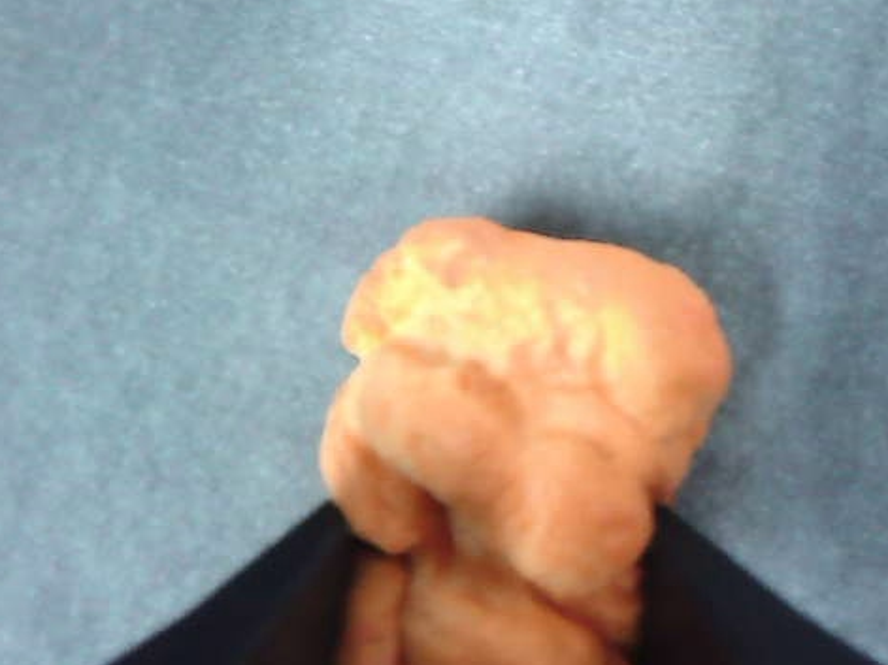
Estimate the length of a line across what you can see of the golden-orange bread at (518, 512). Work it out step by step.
True span ≈ 4.0 cm
Edge pixels: (324, 476), (648, 537)
Span in the image = √((648 − 324)² + (537 − 476)²) = 330 px
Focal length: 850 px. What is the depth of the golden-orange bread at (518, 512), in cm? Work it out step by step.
Depth = focal length × true span / span in the image = 850 × 4.0 / 330 = 10.3 cm
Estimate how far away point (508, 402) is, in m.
0.099
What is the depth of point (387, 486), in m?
0.101
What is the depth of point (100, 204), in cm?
16.1
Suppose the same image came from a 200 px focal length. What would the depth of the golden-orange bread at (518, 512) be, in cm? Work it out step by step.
Depth = focal length × true span / span in the image = 200 × 4.0 / 330 = 2.4 cm
